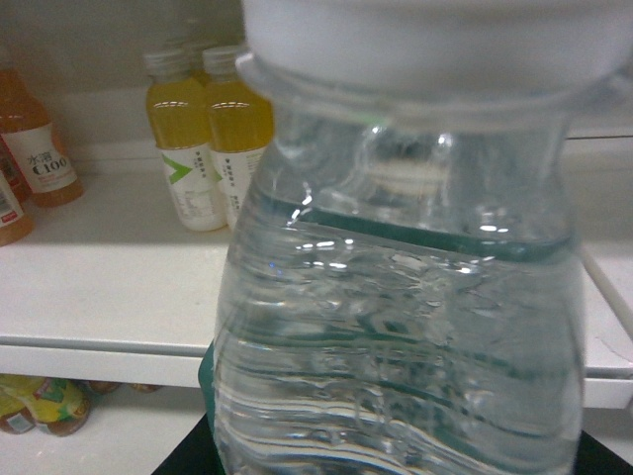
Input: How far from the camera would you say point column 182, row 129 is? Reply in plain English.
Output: 0.385 m from the camera.
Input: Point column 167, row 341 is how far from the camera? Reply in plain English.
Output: Looks like 0.317 m.
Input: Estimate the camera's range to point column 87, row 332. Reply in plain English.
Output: It's about 0.333 m away.
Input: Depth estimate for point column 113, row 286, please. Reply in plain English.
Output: 0.385 m or so.
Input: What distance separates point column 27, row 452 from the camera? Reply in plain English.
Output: I'd estimate 0.577 m.
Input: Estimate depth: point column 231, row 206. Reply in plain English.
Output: About 0.414 m.
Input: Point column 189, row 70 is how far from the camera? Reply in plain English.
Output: 0.387 m.
